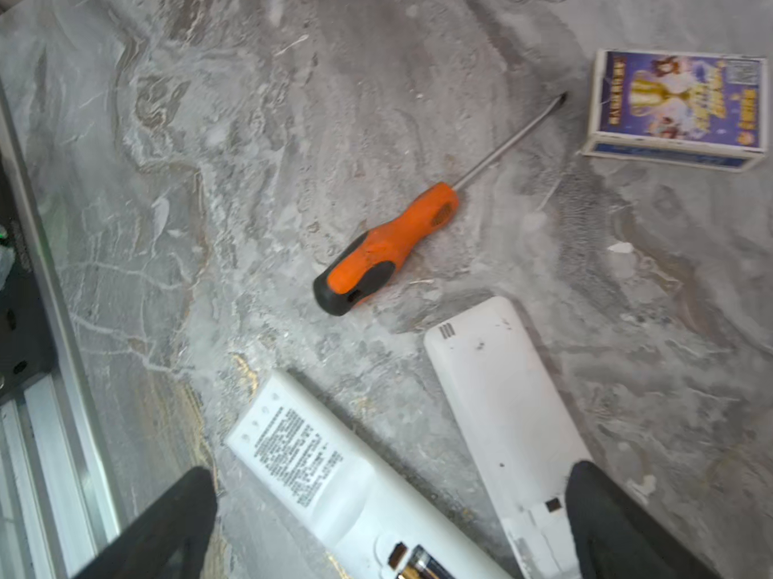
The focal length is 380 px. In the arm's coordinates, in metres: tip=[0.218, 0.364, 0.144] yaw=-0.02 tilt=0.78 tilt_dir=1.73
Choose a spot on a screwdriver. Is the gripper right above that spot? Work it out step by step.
Screwdriver: pixel (376, 254)
Spot straight below the gripper: (423, 434)
Error right in the picture ≈ -0.021 m
Error up in the picture ≈ 0.092 m
Picture right, in the arm's axes = (cos(yaw), sin(yaw)) = (cos(-0.02), sin(-0.02)) = (1.000, -0.020)
Picture up, in the arm's axes = (-sin(yaw), cos(yaw)) = (0.020, 1.000)
Move = error right * picture right + error up * picture up = -0.021 * (1.000, -0.020) + 0.092 * (0.020, 1.000) = (-0.019, 0.092) m
Target = tip + move = (0.218, 0.364) + (-0.019, 0.092) = (0.199, 0.456) m
Distance to move = sqrt((-0.019)^2 + 0.092^2) = 0.094 m
Lined up (within 0.02 m)? 0.094 >= 0.02, so no
